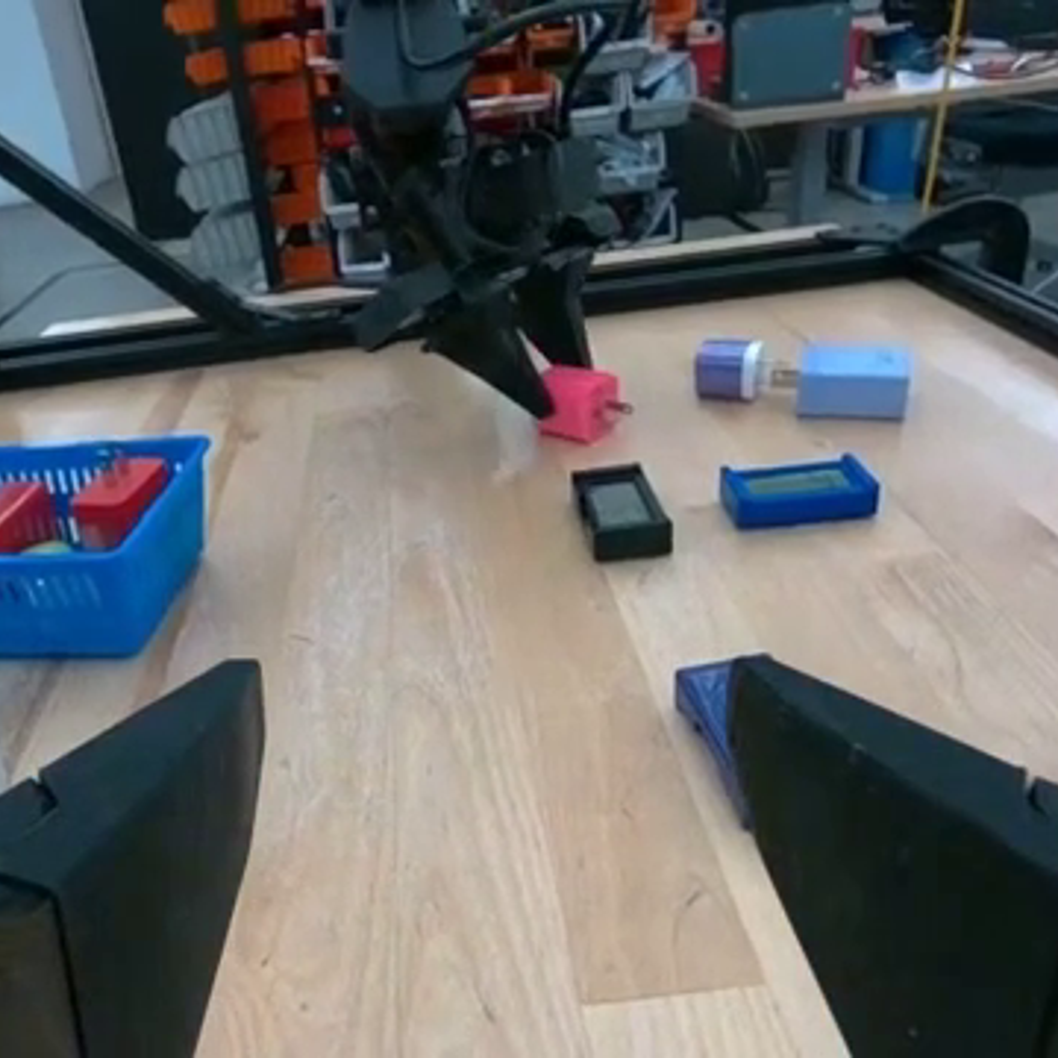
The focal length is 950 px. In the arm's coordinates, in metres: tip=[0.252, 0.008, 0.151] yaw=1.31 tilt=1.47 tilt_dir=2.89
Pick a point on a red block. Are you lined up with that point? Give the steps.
Red block: at (113, 501)
Spot straight below the gripper: below the image
Gap right in the image ≈ -0.144 m
Gap up in the image ≈ 0.271 m
Image right, in the arm's axes = (cos(yaw), sin(yaw)) = (cos(1.31), sin(1.31)) = (0.258, 0.966)
Image up, in the arm's axes = (-sin(yaw), cos(yaw)) = (-0.966, 0.258)
Move = gap right × image right + gap up × image up = -0.144 × (0.258, 0.966) + 0.271 × (-0.966, 0.258) = (-0.299, -0.069) m
New position = tip + move = (0.252, 0.008) + (-0.299, -0.069) = (-0.047, -0.061) m
Length of the move = √((-0.299)² + (-0.069)²) = 0.307 m
Lined up (within 0.02 m)? 0.307 ≥ 0.02, so no
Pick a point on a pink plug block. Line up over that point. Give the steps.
Pink plug block: at (583, 386)
Spot straight below the gripper: below the image
Gap right in the image ≈ 0.077 m
Gap up in the image ≈ 0.426 m
Image right, in the arm's axes = (cos(yaw), sin(yaw)) = (cos(1.31), sin(1.31)) = (0.258, 0.966)
Image up, in the arm's axes = (-sin(yaw), cos(yaw)) = (-0.966, 0.258)
Move = gap right × image right + gap up × image up = 0.077 × (0.258, 0.966) + 0.426 × (-0.966, 0.258) = (-0.392, 0.184) m
New position = tip + move = (0.252, 0.008) + (-0.392, 0.184) = (-0.140, 0.192) m
Length of the move = √((-0.392)² + 0.184²) = 0.433 m
Lined up before the move (within 0.02 m)? 0.433 ≥ 0.02, so no
